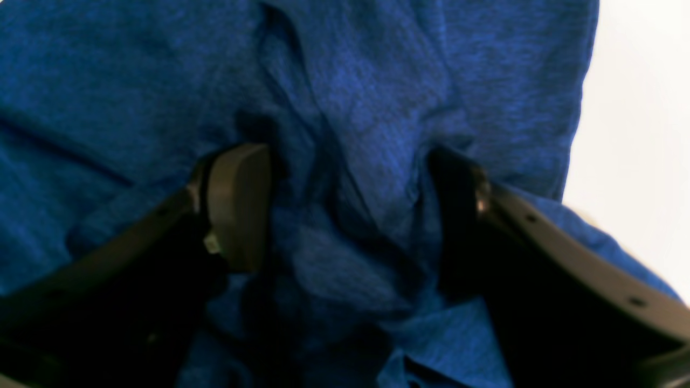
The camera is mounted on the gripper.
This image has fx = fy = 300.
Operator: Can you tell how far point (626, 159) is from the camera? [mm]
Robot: ~113mm
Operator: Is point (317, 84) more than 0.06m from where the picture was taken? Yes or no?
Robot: Yes
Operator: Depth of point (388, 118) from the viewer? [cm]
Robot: ~9cm
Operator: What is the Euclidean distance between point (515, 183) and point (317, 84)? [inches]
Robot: ~3in
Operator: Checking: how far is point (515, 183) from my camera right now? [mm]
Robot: ~100mm
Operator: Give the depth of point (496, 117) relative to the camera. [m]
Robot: ~0.10m
